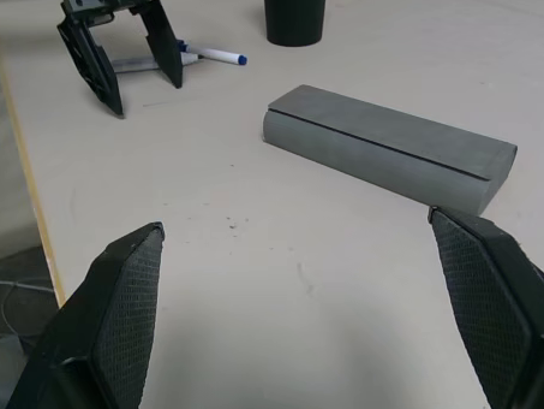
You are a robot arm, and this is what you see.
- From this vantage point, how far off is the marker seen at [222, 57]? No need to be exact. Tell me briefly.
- Close to 444 mm.
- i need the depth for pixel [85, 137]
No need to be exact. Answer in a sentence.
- I'd estimate 337 mm.
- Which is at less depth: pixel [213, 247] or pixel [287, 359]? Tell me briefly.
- Pixel [287, 359], I think.
